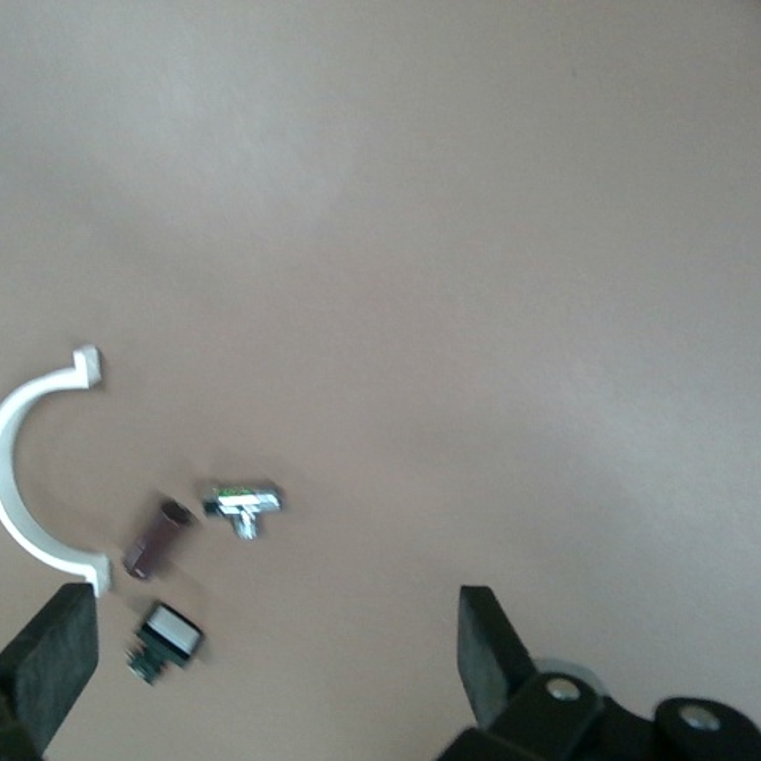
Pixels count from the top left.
> I need to line up with the white curved clip at (83, 376). How far sideways?
left 6.6 inches
> In the camera on the hand, the white curved clip at (83, 376) is how much up or down from the gripper center line?
up 1.7 inches
